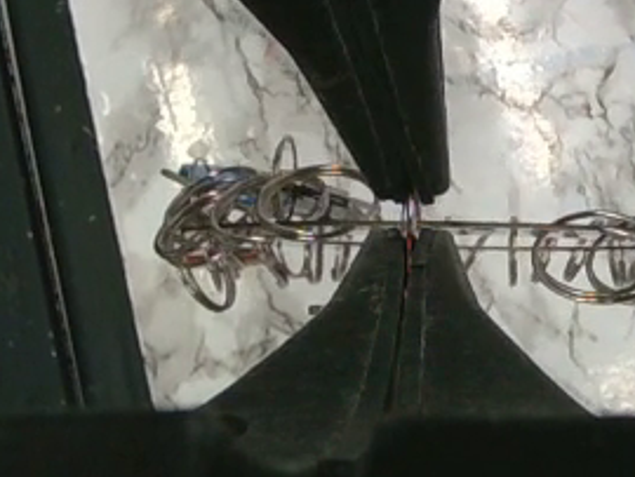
The camera is separated from the point at (490,172) by 17 in.
From where the picture was taken, the point at (448,278) is about 5 in away.
The point at (281,372) appears at a camera distance of 4 in.
Measured from the camera, the point at (311,337) is 4 in away.
Looking through the camera, the point at (384,240) is about 5 in away.
